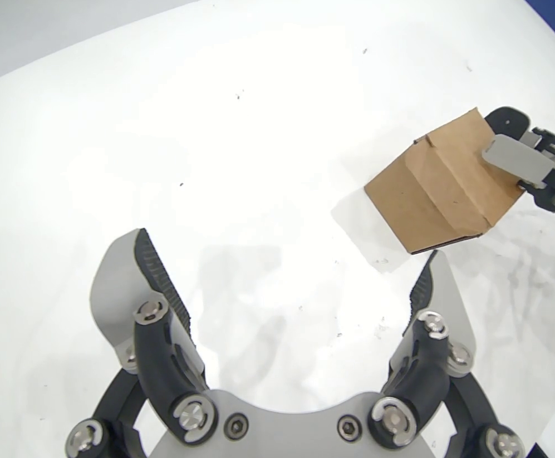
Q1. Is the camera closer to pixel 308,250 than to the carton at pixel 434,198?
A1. no

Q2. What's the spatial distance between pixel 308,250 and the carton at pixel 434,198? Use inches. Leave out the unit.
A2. 4.4

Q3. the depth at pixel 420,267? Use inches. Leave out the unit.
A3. 10.0

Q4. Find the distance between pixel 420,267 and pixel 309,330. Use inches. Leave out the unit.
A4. 5.0

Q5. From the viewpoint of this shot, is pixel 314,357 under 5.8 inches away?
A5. no

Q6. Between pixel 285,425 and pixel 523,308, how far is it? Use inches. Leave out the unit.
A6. 13.1

